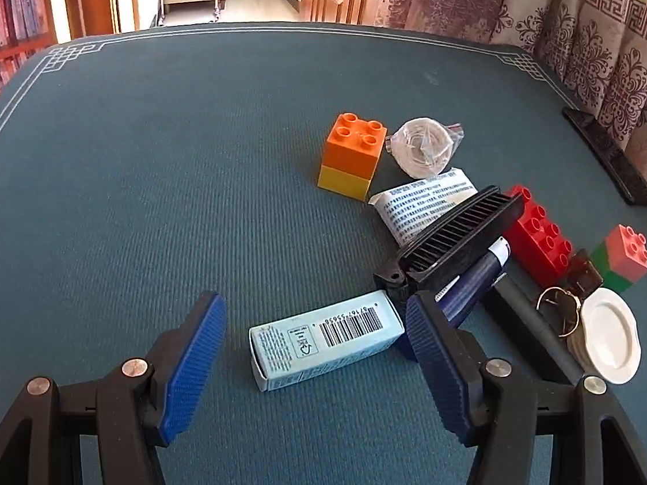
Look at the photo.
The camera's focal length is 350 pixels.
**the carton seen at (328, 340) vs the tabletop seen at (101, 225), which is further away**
the tabletop

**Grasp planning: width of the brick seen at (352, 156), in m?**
approximately 0.033 m

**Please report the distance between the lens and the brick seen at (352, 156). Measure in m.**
approximately 0.202 m

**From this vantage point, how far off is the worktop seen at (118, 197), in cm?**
approximately 20.2 cm

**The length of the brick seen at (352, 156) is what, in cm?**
approximately 4.9 cm

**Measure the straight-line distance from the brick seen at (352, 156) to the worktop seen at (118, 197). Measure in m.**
approximately 0.149 m

